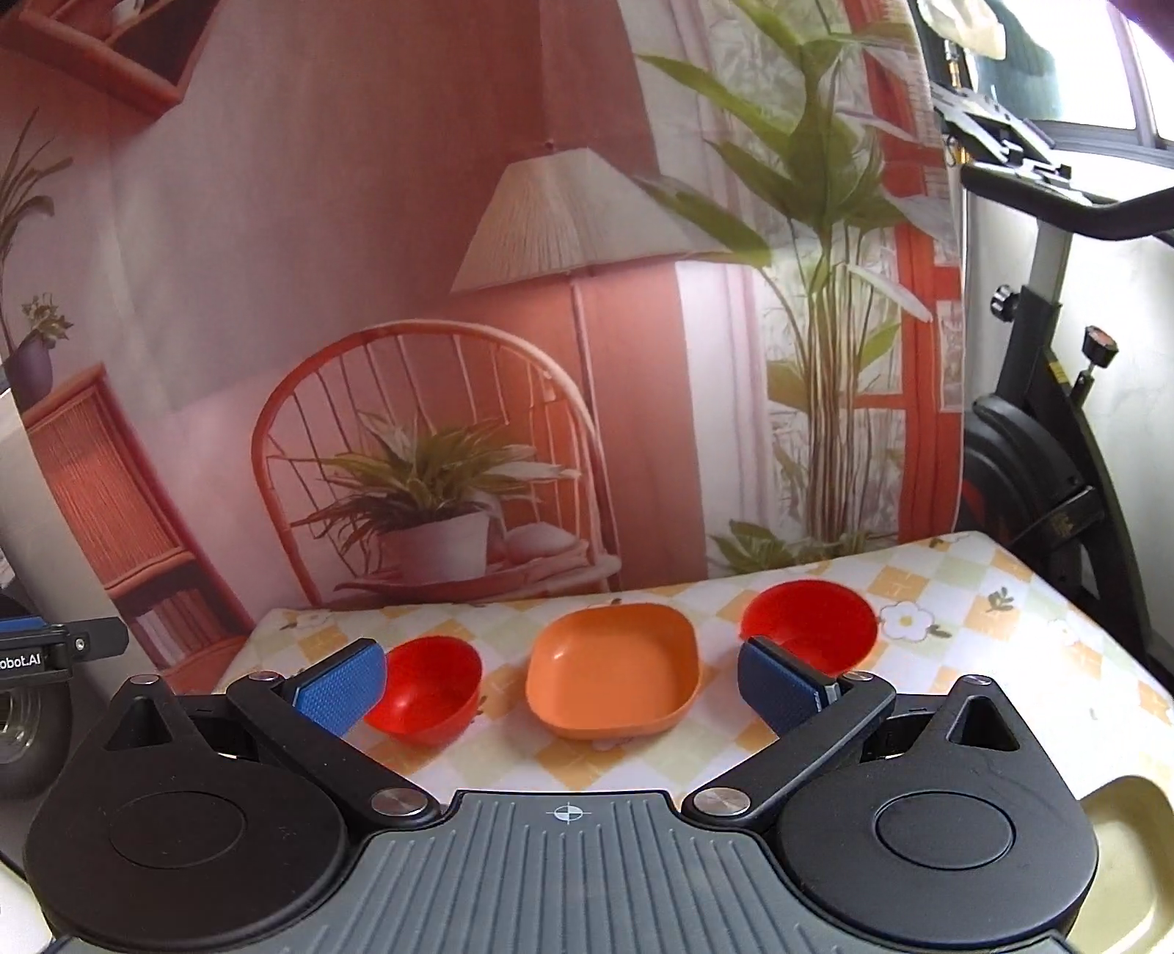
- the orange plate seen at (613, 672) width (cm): 15.1
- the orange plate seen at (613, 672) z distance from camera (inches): 18.8
